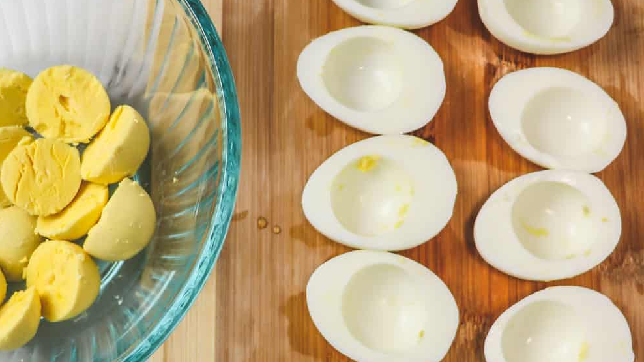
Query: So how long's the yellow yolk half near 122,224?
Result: around 2.8 centimeters
